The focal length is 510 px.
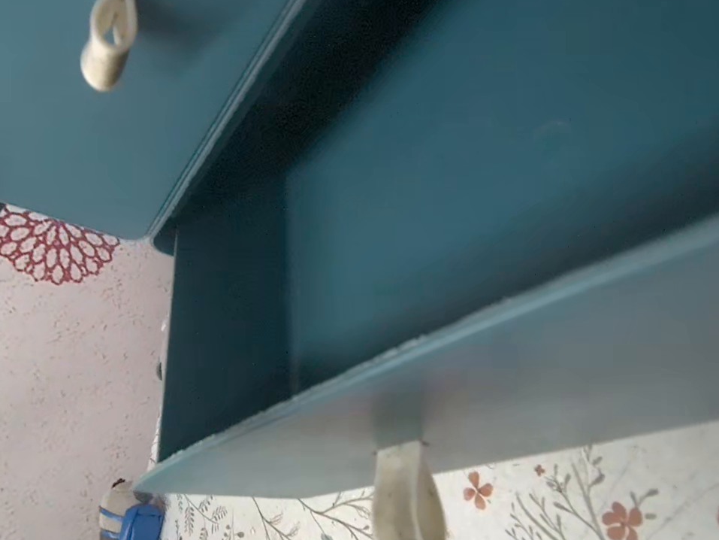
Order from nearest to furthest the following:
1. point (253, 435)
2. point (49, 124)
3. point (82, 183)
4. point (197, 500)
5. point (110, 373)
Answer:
1. point (253, 435)
2. point (49, 124)
3. point (82, 183)
4. point (197, 500)
5. point (110, 373)

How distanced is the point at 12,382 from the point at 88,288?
0.492ft

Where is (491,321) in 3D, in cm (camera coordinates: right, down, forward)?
(1.6, 0.6, 6.7)

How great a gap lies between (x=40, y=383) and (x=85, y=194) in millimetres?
558

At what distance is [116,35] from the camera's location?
0.346 feet

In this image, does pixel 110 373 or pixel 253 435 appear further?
pixel 110 373

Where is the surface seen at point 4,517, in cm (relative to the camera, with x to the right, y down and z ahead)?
(-43.8, 28.5, 54.0)

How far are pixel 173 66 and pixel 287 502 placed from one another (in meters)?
0.286

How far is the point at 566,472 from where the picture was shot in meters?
0.205

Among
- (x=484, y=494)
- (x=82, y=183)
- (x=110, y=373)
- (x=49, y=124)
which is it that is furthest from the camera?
(x=110, y=373)

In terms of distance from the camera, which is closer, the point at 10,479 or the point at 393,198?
the point at 393,198

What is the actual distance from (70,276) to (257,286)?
0.556 metres

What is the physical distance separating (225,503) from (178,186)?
1.045ft

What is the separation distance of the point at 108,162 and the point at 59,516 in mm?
619

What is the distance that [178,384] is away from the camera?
0.175 m

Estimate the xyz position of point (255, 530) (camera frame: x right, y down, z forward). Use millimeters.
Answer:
(-78, 180, 356)

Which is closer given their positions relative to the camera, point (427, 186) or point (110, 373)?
point (427, 186)

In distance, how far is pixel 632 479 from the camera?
18.8 centimetres

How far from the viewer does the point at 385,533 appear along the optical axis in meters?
0.107

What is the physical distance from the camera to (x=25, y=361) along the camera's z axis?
0.584 m

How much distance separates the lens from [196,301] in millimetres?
191

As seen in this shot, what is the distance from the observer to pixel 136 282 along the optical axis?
69.4 centimetres

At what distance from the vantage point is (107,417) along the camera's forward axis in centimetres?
63.8
